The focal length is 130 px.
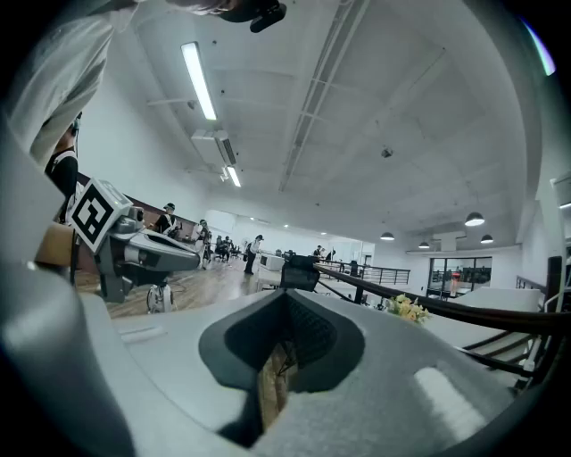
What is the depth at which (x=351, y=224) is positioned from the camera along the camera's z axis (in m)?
4.919

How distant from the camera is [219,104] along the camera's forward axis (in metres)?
1.811

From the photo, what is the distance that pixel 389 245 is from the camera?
198.21 inches

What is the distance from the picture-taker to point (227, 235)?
5.003 m

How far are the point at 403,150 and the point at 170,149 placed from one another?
16.987ft

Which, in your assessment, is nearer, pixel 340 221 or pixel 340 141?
pixel 340 141

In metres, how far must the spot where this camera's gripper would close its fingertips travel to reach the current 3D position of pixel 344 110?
2.821

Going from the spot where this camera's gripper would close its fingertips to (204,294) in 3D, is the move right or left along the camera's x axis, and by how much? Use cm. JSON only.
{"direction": "left", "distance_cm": 156.2}

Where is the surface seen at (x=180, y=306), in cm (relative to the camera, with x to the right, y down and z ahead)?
(-157.1, 122.6, 153.0)

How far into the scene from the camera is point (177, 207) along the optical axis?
3205mm

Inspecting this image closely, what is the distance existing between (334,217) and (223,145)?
4.203 metres

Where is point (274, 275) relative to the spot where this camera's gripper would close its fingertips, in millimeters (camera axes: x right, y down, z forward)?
(-175, 737, 1912)

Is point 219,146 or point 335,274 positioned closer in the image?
point 335,274

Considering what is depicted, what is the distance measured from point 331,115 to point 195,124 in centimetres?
261.8

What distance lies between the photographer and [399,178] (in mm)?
2855

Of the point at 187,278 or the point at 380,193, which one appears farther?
the point at 380,193

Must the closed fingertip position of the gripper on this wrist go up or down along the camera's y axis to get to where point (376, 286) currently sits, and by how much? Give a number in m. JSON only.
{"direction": "down", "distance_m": 0.442}

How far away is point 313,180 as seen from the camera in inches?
163.25

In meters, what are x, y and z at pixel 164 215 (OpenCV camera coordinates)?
(-2.464, -0.181, 2.202)

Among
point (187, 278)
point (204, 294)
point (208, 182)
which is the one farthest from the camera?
point (208, 182)

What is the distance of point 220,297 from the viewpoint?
7.627 feet

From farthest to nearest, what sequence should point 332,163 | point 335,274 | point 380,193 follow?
1. point 380,193
2. point 332,163
3. point 335,274

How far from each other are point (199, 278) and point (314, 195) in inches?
177.97

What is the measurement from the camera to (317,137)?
2503 millimetres

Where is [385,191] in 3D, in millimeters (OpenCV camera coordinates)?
(3032, -1004, 3512)

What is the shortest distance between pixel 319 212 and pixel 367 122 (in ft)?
10.911

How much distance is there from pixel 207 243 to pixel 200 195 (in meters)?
1.767
